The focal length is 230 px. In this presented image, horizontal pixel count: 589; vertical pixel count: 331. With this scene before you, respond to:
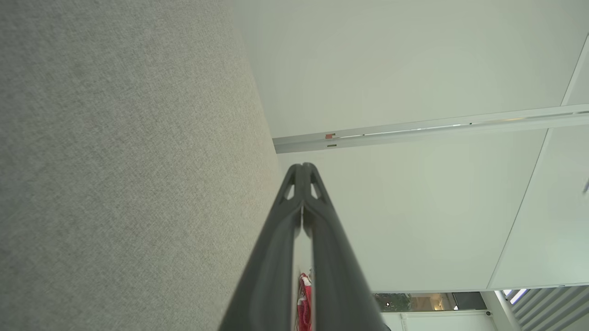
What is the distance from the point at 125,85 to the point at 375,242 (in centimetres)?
111.6

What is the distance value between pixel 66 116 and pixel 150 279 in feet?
0.428

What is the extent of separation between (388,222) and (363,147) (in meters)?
0.393

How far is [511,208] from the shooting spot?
0.858 m

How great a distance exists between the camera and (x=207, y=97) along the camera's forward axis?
25.5cm

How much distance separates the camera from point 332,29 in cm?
63.2

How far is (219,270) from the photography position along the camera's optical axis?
0.252 meters

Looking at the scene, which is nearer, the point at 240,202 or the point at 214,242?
the point at 214,242

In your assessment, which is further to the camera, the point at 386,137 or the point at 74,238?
the point at 386,137

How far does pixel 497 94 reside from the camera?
0.635 m

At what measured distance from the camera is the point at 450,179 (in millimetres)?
807

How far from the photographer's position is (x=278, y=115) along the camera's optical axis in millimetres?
794

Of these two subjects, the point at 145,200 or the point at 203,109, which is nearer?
the point at 145,200

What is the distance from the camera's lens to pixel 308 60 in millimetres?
686

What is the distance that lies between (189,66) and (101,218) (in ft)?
0.527

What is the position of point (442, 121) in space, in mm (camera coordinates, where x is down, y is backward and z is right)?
(-115, -702, 469)

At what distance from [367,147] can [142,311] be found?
2.514 feet

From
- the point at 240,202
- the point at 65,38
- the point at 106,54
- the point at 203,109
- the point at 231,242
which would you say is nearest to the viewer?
the point at 65,38

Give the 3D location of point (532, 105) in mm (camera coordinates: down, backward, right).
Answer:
(-158, -637, 715)

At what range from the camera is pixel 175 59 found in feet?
0.689

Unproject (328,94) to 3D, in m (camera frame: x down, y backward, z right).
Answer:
(-0.208, -0.733, 0.113)

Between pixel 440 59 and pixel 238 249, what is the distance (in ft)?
2.323

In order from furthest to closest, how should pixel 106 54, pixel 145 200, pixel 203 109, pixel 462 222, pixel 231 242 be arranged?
1. pixel 462 222
2. pixel 231 242
3. pixel 203 109
4. pixel 145 200
5. pixel 106 54
